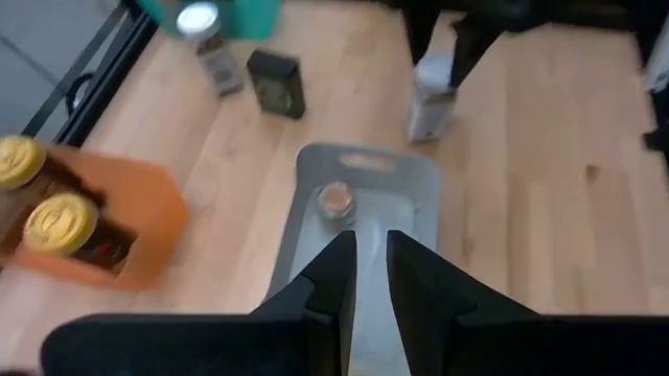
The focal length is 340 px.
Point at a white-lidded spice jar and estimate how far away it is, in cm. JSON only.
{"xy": [433, 93], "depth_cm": 34.3}
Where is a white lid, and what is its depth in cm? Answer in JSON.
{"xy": [431, 71], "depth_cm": 32.9}
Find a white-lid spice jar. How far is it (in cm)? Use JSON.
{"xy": [199, 22], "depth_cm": 37.7}
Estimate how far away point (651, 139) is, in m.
0.42
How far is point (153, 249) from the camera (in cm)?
33.8
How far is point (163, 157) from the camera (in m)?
0.43
